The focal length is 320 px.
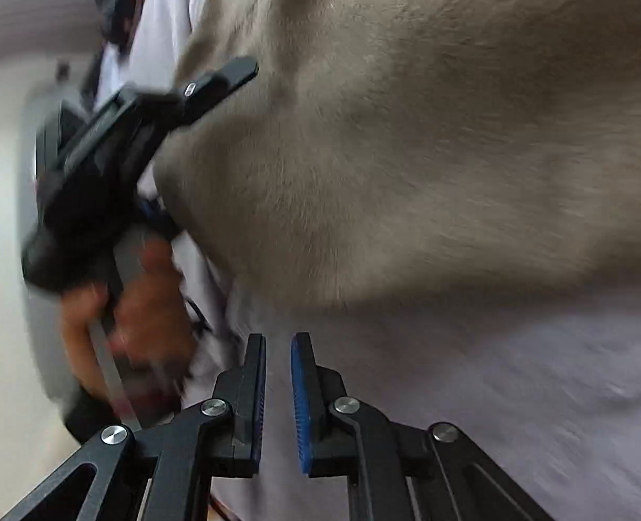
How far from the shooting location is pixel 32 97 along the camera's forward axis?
3.693ft

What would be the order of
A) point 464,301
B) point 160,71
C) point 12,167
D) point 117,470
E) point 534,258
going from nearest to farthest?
point 117,470 → point 534,258 → point 464,301 → point 160,71 → point 12,167

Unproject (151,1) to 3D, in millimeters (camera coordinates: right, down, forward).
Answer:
(-260, -436, 354)

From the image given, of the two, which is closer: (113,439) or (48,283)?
(113,439)

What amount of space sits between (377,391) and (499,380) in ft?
0.191

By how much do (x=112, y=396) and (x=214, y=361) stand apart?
6.54 inches

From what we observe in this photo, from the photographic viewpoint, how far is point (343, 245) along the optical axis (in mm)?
131

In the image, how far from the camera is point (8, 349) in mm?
969

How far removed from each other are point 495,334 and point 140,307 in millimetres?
162

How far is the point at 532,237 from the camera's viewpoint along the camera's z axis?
8.3cm

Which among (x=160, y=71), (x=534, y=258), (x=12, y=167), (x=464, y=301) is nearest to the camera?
(x=534, y=258)

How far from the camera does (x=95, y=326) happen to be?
0.138 metres

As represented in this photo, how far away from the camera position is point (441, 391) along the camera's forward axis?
117 mm

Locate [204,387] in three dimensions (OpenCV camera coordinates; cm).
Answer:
(-12.9, 14.5, 33.2)

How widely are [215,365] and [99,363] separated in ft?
0.561

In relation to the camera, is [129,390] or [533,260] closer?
[533,260]

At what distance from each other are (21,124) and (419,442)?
2.130 meters

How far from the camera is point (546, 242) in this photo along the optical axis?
0.262 ft

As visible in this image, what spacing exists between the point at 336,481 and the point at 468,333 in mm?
146

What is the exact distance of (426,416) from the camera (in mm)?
122

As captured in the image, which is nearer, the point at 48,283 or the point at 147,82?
the point at 48,283

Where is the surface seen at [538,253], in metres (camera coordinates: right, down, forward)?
(0.066, -0.002, 0.082)

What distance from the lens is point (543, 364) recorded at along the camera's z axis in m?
0.083
